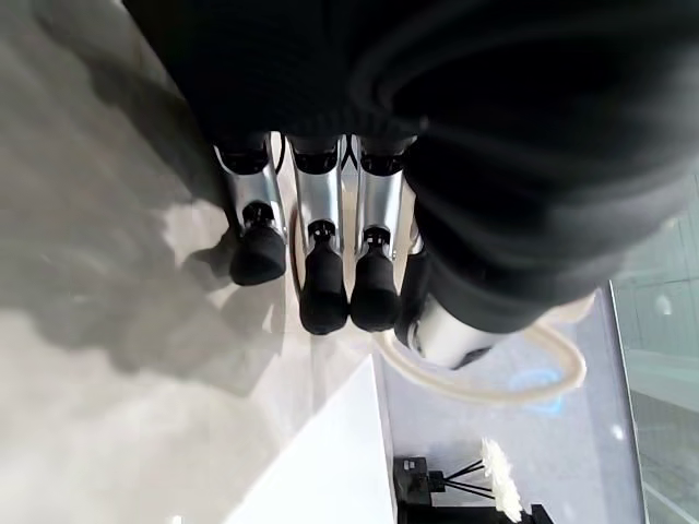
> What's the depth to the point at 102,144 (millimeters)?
70mm
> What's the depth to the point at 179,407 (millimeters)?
87mm
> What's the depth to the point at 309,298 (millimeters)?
121mm
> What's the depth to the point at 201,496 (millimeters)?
92mm
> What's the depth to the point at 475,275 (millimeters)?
76mm
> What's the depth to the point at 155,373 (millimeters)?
80mm
